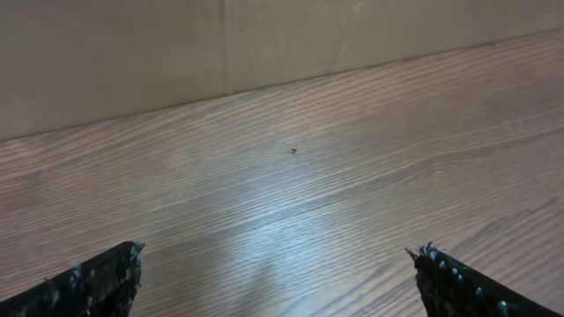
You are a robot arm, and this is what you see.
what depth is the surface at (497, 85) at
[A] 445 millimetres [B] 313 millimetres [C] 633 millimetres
A

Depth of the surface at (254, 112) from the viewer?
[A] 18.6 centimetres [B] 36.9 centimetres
B

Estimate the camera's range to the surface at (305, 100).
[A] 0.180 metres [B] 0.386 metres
B

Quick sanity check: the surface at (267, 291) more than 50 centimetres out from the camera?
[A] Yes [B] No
B

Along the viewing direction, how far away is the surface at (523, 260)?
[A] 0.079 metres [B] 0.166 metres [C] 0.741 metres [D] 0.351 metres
D

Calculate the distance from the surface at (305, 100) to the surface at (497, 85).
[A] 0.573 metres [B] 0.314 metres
B

